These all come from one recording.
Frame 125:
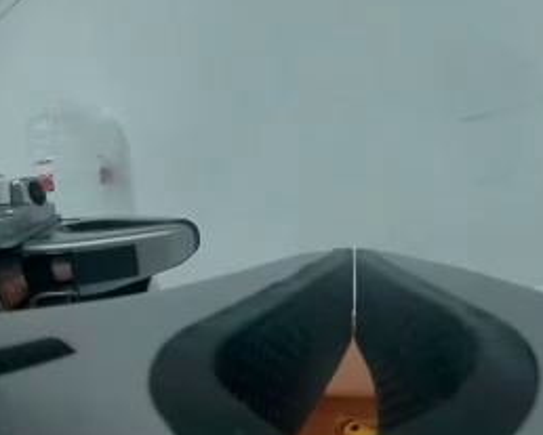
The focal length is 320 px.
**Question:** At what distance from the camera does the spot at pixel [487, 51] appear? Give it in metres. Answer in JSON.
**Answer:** {"result_m": 0.536}

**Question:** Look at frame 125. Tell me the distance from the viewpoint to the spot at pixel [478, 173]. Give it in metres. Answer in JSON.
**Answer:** {"result_m": 0.634}

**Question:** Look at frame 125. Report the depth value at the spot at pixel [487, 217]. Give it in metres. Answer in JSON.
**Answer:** {"result_m": 0.656}

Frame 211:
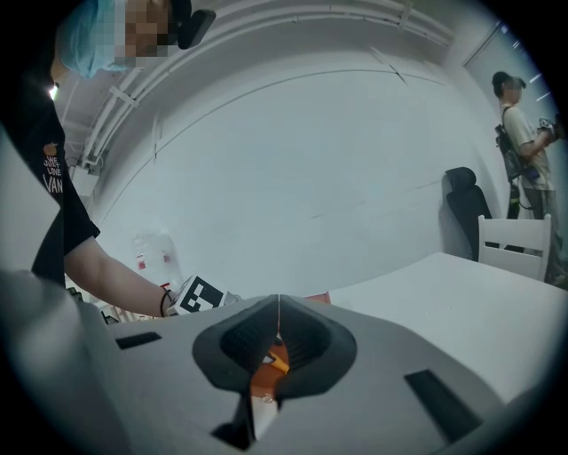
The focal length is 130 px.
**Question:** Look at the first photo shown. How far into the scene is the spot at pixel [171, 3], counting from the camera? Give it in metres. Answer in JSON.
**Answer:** {"result_m": 0.898}

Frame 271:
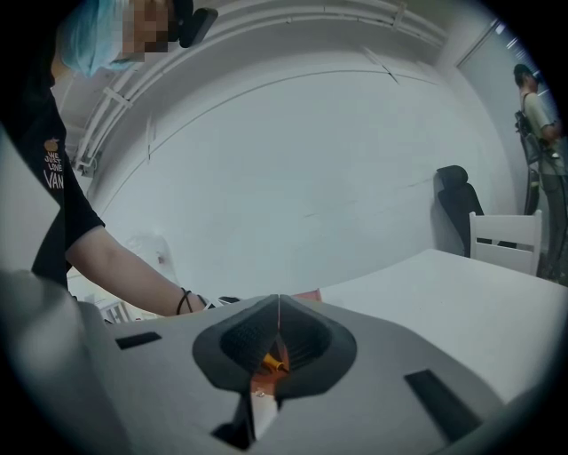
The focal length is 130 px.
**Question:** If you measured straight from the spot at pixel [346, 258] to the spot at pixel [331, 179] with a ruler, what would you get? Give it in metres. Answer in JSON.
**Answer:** {"result_m": 0.461}

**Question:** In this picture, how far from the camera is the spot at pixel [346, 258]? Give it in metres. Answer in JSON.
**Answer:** {"result_m": 0.720}

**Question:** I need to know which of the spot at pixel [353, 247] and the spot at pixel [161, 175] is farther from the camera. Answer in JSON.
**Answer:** {"result": "spot at pixel [161, 175]"}

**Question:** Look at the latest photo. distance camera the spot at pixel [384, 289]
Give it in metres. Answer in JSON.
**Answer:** {"result_m": 0.360}

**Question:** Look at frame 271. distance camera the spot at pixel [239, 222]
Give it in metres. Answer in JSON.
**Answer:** {"result_m": 0.790}

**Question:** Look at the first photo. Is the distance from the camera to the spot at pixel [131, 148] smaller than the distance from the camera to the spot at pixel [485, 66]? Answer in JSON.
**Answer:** {"result": false}

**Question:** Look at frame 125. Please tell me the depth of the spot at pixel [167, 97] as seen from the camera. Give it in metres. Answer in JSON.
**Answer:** {"result_m": 0.985}

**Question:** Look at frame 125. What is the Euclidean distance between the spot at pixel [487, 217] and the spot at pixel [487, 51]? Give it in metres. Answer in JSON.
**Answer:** {"result_m": 0.401}

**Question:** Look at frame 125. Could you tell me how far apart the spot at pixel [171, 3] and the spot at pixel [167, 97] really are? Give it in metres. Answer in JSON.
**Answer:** {"result_m": 0.315}

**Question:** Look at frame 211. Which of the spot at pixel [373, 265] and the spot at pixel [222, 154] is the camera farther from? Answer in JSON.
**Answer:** {"result": "spot at pixel [222, 154]"}

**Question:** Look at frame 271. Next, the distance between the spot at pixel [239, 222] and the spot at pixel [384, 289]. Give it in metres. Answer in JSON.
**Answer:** {"result_m": 0.777}

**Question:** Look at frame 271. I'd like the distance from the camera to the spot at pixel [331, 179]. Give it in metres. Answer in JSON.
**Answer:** {"result_m": 0.716}

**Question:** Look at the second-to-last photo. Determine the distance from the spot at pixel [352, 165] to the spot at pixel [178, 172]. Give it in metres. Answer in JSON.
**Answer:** {"result_m": 1.249}

